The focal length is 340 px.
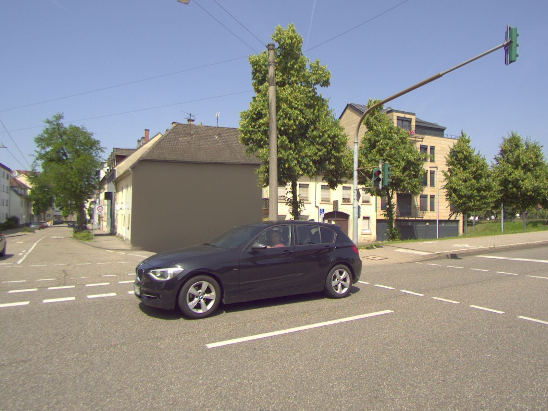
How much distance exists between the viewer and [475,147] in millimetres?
25642

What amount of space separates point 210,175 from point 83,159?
61.3 ft

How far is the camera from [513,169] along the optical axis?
26692 mm

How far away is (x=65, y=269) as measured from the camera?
429 inches

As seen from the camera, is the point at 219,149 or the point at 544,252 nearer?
the point at 544,252

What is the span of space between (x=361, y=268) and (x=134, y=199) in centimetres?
2555

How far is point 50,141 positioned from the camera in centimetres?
3771

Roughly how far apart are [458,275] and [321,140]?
11.2 metres

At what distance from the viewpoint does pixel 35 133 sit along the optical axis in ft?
126

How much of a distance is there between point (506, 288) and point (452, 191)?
20.2 m

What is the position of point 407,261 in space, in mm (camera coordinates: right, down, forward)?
(4524, 1818, 11578)

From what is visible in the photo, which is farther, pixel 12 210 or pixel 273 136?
pixel 12 210

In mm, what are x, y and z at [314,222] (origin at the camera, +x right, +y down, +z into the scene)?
(3825, 1542, 32131)

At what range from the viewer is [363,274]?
680cm

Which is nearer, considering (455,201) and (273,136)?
(273,136)

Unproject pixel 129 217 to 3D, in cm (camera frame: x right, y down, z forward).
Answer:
(-1337, 107, 3091)

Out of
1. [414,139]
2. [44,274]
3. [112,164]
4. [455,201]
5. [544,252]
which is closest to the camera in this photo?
[44,274]

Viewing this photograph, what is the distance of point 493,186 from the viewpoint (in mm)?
24841

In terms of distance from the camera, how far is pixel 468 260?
37.3 feet

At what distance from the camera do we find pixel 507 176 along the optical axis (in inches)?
1067

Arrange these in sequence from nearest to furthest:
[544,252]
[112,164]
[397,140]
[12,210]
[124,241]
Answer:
[544,252] → [397,140] → [124,241] → [112,164] → [12,210]

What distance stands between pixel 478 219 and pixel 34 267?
60365mm

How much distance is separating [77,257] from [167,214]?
36.7ft
